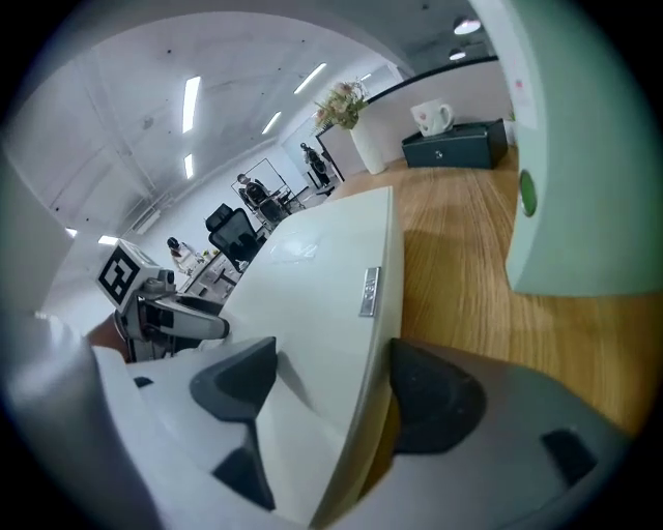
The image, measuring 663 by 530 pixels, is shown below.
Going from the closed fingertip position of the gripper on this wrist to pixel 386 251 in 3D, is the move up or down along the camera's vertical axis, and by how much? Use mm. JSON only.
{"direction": "up", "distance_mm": 61}

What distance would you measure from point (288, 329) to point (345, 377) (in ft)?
0.174

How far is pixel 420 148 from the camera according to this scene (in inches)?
12.41

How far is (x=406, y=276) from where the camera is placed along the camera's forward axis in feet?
0.558

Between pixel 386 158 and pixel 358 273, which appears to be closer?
pixel 358 273

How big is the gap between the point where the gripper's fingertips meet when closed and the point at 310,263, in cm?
6.0

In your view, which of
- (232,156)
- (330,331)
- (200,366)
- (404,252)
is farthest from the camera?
(232,156)

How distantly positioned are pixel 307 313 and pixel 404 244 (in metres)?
0.166

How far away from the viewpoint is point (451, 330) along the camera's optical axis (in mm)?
107

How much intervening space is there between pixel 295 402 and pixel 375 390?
0.153 feet

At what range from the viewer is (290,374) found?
0.282 feet

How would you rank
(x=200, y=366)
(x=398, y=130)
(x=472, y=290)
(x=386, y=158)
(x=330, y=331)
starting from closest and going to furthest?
(x=200, y=366) < (x=330, y=331) < (x=472, y=290) < (x=398, y=130) < (x=386, y=158)

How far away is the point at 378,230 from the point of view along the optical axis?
0.123 meters

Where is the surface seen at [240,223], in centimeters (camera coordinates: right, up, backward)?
(-96.1, 41.2, -150.4)

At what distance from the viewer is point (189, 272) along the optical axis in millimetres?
2322

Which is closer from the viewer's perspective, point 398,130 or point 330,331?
point 330,331

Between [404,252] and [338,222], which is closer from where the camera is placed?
[338,222]

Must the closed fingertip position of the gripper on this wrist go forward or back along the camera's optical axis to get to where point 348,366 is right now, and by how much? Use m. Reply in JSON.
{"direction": "back", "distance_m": 0.033}

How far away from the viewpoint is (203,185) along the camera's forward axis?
12.071 feet

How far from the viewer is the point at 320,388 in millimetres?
73

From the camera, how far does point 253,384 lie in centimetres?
6.1

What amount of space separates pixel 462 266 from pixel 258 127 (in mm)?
6178

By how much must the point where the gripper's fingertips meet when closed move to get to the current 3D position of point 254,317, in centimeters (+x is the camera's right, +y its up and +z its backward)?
(-6.2, 0.3, -2.2)

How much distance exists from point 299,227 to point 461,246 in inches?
7.69

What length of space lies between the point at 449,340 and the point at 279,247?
0.192 m

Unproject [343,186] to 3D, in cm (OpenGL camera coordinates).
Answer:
(5.0, 30.6, -60.1)

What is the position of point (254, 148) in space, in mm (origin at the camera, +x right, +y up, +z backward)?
(-2701, 3984, -4459)
